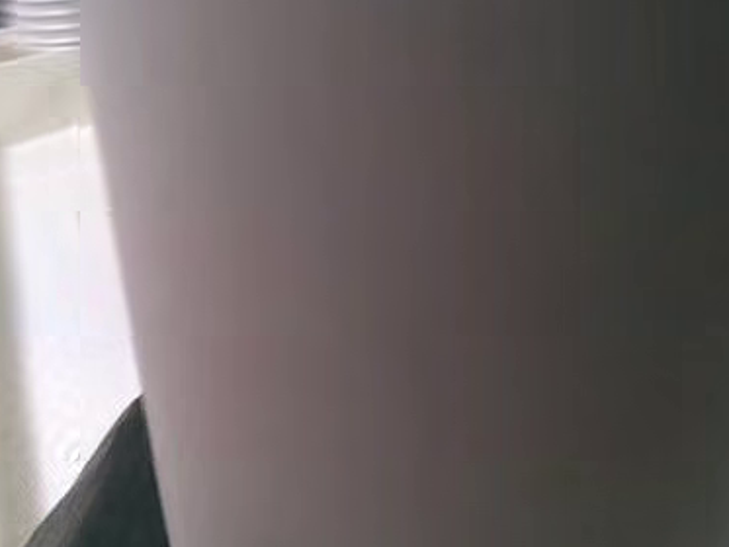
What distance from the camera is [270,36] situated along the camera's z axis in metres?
0.049

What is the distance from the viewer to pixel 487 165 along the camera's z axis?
47 millimetres

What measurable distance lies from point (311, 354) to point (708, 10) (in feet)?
0.104

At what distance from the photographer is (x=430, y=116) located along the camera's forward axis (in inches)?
1.85

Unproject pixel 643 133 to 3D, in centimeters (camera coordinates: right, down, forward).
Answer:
(1.6, -0.8, 4.6)

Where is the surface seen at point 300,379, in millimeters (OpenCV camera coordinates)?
(-5, 8, 56)

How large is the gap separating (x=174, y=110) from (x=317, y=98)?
0.043 ft

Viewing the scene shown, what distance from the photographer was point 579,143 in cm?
4.6

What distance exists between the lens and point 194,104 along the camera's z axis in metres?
0.055

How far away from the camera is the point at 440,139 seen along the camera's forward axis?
0.047 meters

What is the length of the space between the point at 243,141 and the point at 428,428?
0.076 feet

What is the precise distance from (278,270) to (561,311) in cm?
1.9

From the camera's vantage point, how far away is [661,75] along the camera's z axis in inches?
1.77

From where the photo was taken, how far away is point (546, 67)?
0.045 metres

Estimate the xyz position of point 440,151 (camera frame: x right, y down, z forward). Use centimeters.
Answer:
(0.4, -0.7, 4.8)

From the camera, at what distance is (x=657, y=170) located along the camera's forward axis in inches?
1.84
